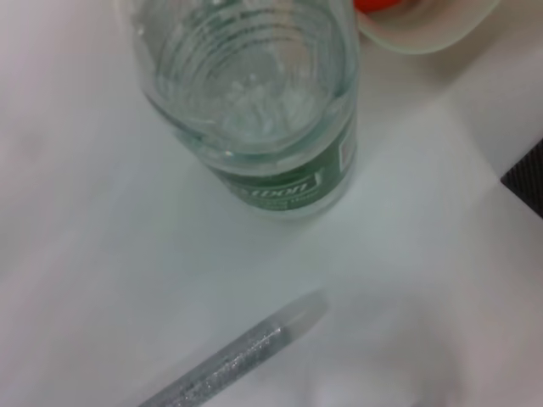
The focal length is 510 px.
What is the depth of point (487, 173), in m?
0.225
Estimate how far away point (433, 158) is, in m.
0.229
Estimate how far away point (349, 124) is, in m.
0.160
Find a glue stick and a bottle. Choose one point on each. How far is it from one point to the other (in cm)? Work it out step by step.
Glue stick: pixel (237, 360), depth ≈ 21.1 cm
Bottle: pixel (254, 111), depth ≈ 12.6 cm
Difference across the image ≈ 8.7 cm
Depth difference = 21.1 - 12.6 = 8.5 cm
Distance = √(difference across the image² + depth difference²) = √(8.7² + 8.5²) = 12.2 cm
